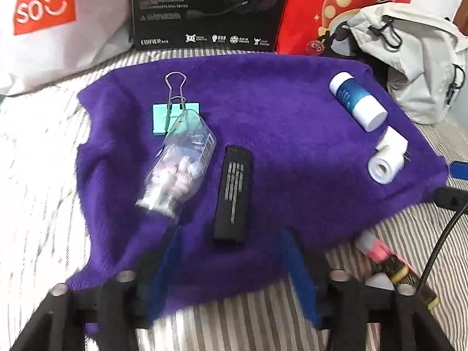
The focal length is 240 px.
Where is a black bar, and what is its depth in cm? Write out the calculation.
Location: (232, 195)
Edge pixels: (218, 193), (249, 196)
Apparent size = √((249 - 218)² + (196 - 193)²) = 31 px
Actual size ≈ 2.2 cm
Depth = focal length × actual size / apparent size = 240 × 2.2 / 31 = 17.0 cm
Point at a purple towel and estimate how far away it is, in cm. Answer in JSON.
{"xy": [275, 118], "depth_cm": 23.4}
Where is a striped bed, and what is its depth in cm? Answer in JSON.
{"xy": [236, 345], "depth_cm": 11.9}
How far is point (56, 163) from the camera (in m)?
0.178
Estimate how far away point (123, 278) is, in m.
0.073
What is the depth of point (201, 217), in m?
0.164
